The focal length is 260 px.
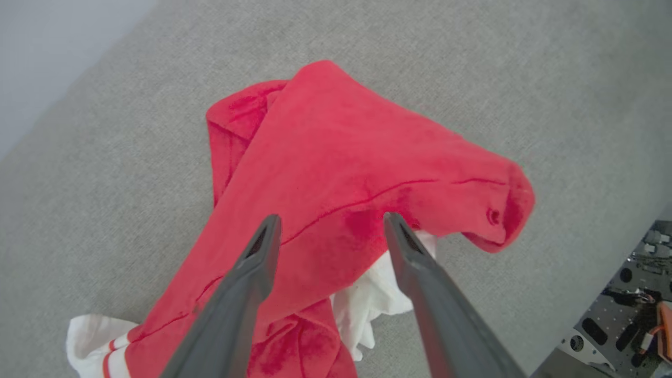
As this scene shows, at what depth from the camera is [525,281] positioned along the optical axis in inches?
8.06

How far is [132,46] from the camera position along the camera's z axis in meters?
0.232

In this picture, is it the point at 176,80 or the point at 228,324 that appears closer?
the point at 228,324

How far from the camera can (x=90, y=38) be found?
297mm

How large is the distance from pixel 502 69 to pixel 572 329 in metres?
0.230

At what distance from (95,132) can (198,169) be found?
4.31 inches

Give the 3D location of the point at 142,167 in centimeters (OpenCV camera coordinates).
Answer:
(-15.9, -1.0, 21.1)

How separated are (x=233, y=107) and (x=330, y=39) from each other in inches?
4.00

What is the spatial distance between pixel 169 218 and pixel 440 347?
0.694 feet

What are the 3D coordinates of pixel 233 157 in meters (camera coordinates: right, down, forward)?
(-0.075, -0.017, 0.192)

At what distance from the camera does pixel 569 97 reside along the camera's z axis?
212 mm

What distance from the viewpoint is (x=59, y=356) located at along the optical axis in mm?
196

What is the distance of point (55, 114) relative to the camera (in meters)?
0.229

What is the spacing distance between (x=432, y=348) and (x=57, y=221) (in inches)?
11.87

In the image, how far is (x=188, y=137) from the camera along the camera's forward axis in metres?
0.211

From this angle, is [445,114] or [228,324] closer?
[228,324]

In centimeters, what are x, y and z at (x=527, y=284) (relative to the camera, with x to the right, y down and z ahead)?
(15.9, 8.6, 20.5)

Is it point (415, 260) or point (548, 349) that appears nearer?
point (415, 260)

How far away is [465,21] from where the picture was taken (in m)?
0.216

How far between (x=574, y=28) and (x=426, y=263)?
288 mm

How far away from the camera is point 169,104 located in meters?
0.218
